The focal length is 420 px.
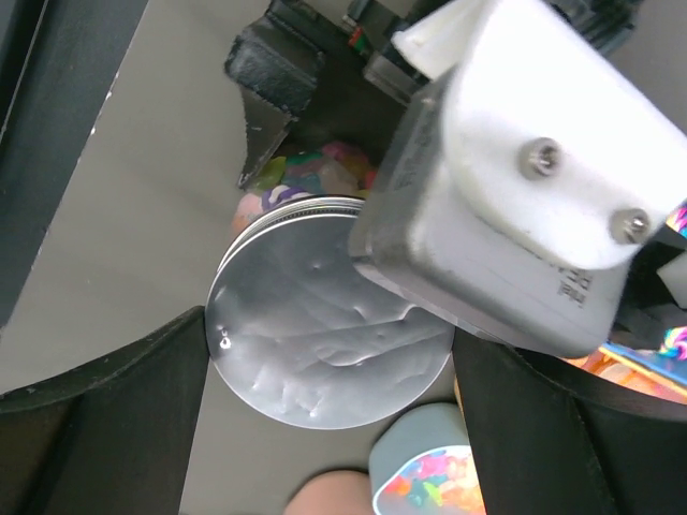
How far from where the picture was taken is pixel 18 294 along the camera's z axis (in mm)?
246

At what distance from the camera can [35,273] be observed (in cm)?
23.8

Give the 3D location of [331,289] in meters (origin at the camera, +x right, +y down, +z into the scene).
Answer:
(-0.004, 0.009, 0.133)

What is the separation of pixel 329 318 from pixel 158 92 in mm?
140

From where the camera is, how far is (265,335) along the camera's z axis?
0.14 meters

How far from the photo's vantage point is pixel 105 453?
0.255ft

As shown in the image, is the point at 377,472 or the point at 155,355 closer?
the point at 155,355

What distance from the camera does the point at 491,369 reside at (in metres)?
0.11

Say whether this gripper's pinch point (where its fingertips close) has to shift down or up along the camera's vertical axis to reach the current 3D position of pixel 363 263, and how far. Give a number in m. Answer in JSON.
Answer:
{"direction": "up", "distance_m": 0.020}

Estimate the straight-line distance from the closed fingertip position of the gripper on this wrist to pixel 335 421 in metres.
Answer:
0.04

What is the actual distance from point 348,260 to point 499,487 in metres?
0.07

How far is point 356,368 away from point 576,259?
0.10m

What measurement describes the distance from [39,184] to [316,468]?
11.09 inches

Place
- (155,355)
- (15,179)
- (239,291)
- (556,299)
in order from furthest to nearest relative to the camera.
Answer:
(15,179), (239,291), (155,355), (556,299)

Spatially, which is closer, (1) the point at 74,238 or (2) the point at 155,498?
(2) the point at 155,498

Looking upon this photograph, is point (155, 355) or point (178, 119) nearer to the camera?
point (155, 355)

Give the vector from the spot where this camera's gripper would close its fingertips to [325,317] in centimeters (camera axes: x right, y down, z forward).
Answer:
(-0.2, -0.2, -1.4)

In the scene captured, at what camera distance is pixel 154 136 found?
0.20 metres

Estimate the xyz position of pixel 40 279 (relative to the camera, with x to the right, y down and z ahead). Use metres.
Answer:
(-0.175, 0.011, 0.240)

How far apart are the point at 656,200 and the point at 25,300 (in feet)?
0.99

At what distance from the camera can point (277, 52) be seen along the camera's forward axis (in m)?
0.10

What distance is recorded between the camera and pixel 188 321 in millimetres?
127

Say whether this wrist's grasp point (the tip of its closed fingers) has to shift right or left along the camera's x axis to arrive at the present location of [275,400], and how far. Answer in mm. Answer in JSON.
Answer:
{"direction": "left", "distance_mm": 19}

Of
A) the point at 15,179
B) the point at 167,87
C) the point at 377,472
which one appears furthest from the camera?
the point at 377,472

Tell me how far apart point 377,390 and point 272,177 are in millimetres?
96

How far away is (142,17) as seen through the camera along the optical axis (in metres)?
0.18

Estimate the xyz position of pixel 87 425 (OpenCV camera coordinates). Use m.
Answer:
(-0.044, 0.028, 0.071)
